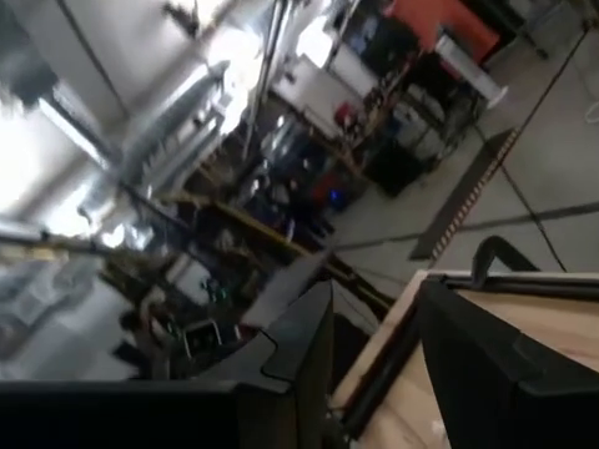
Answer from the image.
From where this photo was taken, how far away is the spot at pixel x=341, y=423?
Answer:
The spot at pixel x=341, y=423 sits about 0.69 m away.
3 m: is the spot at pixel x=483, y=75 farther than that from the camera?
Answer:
yes
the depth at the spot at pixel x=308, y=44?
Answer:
4.83 m or so.
